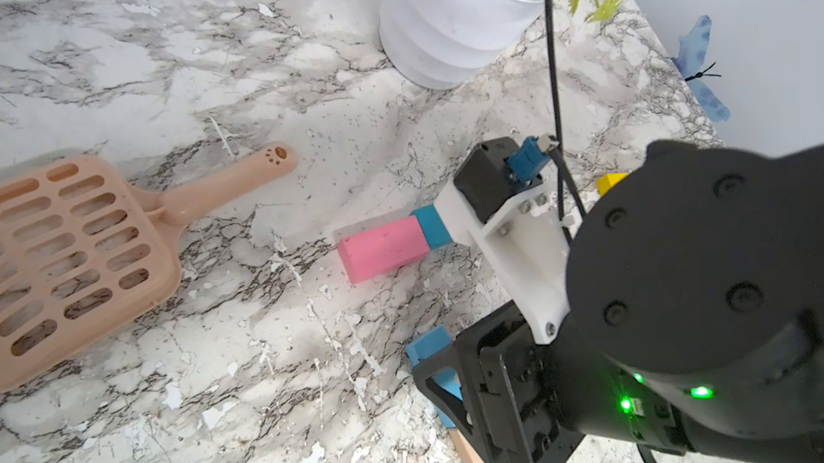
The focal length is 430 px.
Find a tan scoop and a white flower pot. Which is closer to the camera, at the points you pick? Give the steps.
Tan scoop: pixel (49, 259), depth: about 21.0 cm
White flower pot: pixel (450, 22), depth: about 30.1 cm
Compare the depths: 21.0 < 30.1
Closer to the camera: tan scoop
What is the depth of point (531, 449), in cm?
19.4
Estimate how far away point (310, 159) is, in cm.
31.2
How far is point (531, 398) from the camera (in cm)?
19.7
